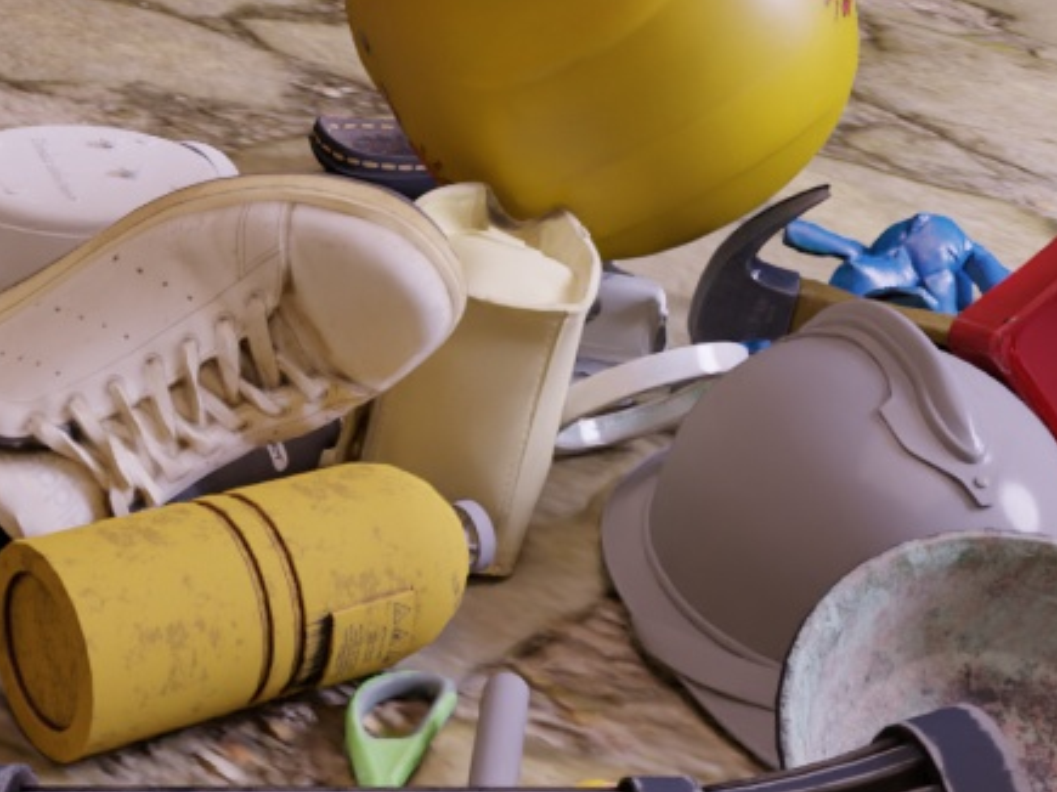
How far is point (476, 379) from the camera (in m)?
0.799
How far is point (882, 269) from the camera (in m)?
1.030
